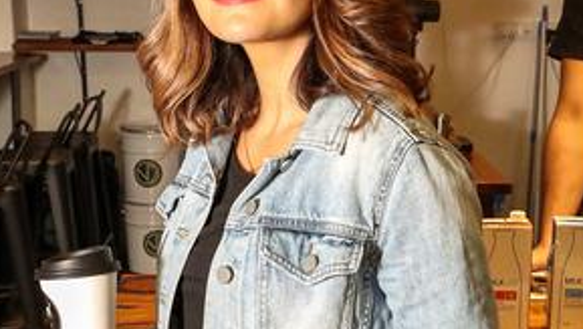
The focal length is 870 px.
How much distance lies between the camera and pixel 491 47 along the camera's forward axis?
4.54 m

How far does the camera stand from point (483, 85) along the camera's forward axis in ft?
15.1

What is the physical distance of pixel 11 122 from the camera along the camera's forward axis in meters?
4.67

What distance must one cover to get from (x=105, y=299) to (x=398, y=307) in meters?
0.32

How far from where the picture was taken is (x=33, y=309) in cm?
326

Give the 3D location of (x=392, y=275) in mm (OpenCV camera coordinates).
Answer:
(94, 103, 803)

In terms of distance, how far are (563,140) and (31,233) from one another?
2.11 m

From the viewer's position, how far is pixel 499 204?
10.6 ft

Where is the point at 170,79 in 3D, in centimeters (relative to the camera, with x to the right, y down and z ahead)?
(-15, -11, 110)

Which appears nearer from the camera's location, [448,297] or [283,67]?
[448,297]

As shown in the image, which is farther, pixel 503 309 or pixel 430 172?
pixel 503 309

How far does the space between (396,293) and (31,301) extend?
2.66 m

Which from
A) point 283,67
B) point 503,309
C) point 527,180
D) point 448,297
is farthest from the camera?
point 527,180

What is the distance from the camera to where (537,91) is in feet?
14.9

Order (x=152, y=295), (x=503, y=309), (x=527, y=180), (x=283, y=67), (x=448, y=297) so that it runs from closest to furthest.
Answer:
1. (x=448, y=297)
2. (x=283, y=67)
3. (x=503, y=309)
4. (x=152, y=295)
5. (x=527, y=180)

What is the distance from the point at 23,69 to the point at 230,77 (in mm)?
3724

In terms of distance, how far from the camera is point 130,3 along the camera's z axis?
4.66m

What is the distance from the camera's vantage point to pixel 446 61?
4.57 meters

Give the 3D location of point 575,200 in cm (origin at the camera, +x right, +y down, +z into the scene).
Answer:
(72, 9, 214)

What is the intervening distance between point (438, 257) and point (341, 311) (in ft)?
0.38

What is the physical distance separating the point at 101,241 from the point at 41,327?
3.37 feet

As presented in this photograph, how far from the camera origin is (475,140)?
4685 mm

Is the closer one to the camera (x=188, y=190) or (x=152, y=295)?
(x=188, y=190)
